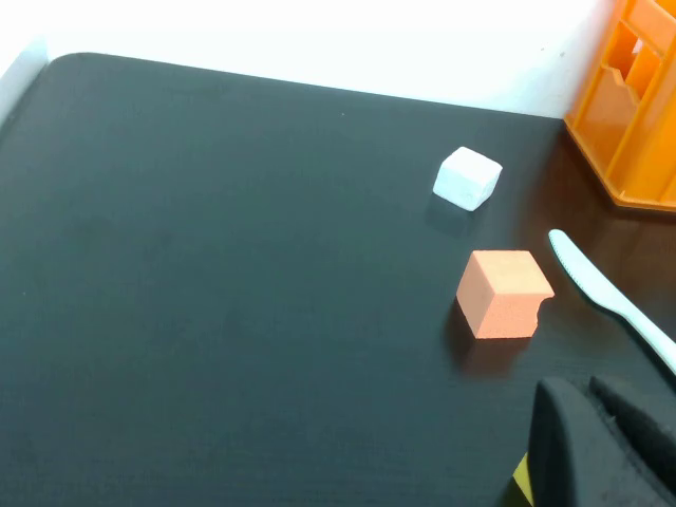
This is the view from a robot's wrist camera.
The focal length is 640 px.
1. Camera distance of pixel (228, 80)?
About 58.2 centimetres.
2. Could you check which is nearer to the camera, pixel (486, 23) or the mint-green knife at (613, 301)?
The closer one is the mint-green knife at (613, 301).
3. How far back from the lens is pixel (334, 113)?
57.0 centimetres.
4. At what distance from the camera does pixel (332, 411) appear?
That's 32.0 centimetres.
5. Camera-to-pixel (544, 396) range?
It's about 10.6 centimetres away.
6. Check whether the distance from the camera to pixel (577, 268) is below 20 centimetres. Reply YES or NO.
NO
